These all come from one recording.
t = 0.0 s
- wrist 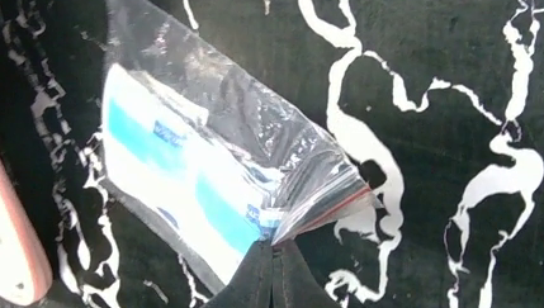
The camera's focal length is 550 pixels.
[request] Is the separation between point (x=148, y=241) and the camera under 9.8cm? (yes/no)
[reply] No.
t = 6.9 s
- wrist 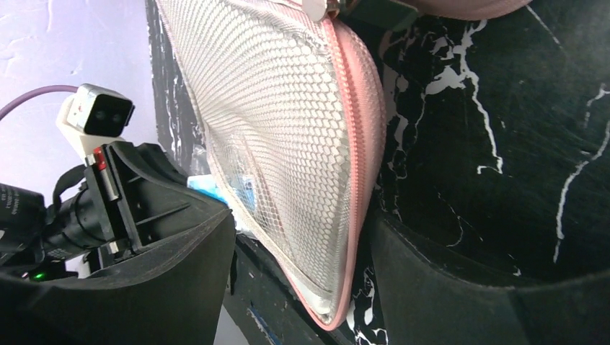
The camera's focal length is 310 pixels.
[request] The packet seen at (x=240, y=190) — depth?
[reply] 23.3cm.
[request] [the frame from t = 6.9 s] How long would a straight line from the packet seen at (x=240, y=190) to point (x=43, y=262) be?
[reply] 22.9cm.
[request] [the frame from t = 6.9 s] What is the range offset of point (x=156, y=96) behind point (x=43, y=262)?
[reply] 30.8cm.
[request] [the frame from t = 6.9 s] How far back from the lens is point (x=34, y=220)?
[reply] 27.0cm.
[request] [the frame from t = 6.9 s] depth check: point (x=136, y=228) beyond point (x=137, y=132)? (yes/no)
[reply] No.
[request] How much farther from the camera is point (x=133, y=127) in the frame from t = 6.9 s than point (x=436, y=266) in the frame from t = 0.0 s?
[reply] 47.4cm.
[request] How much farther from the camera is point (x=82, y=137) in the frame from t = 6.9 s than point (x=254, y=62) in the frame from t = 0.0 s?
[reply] 10.0cm.
